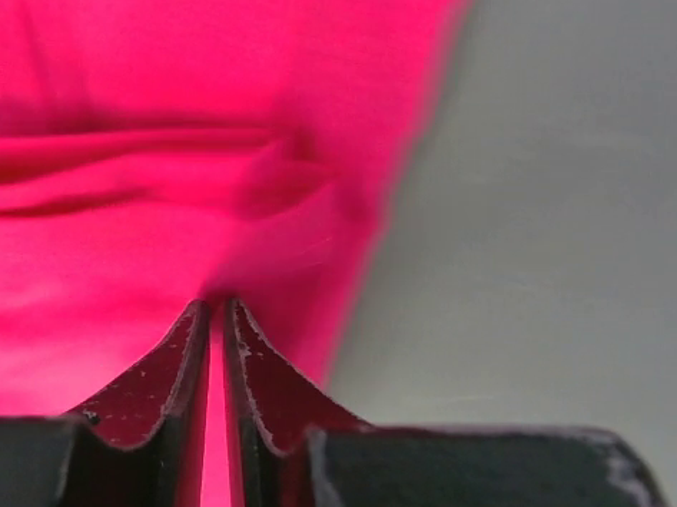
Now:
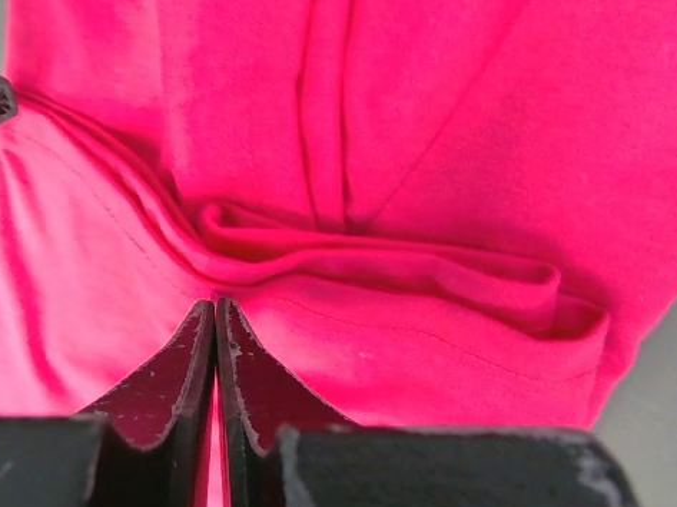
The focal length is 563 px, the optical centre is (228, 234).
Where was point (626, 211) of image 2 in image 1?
[355, 50]
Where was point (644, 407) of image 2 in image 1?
[404, 260]
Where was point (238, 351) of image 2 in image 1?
on the gripper
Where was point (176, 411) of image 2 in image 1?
on the gripper
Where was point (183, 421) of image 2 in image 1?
on the gripper
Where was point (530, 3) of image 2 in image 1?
out of view
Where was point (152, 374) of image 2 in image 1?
on the gripper
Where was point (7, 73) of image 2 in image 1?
out of view
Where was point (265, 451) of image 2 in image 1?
on the gripper
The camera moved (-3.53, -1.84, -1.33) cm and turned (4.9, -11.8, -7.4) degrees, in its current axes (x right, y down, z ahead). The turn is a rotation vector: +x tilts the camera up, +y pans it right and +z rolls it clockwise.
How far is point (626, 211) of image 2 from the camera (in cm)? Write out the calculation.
Match in image 1: (355, 50)
Lens distortion: small
With the camera's turn undone = (355, 50) rotated by (-4.9, 11.8, 7.4) degrees = (501, 117)
Shift in x = 501 - 626 = -125 px
Pixels from centre = 501 - 228 = 273 px
Depth = (focal length * move right - pixels from centre * move ahead) / shift = (563 * (-3.53) - 273 * (-1.33)) / (-125) = (-1987.39 - (-363.09)) / (-125) = -1624.3 / (-125) = 13.0 cm
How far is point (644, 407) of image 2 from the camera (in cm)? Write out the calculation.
Match in image 1: (404, 260)
Lens distortion: small
With the camera's turn undone = (404, 260) rotated by (-4.9, 11.8, 7.4) degrees = (536, 346)
Shift in x = 536 - 644 = -108 px
Pixels from centre = 536 - 228 = 308 px
Depth = (focal length * move right - pixels from centre * move ahead) / shift = (563 * (-3.53) - 308 * (-1.33)) / (-108) = (-1987.39 - (-409.64)) / (-108) = -1577.75 / (-108) = 14.6 cm
